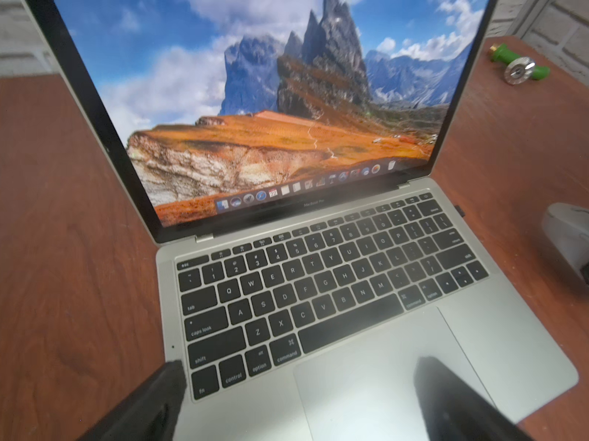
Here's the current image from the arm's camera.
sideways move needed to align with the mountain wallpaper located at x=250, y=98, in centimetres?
3.7 to the left

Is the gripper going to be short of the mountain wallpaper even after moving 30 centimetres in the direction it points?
no

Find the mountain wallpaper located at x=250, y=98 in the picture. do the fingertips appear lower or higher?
lower

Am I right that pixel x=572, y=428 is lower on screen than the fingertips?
yes

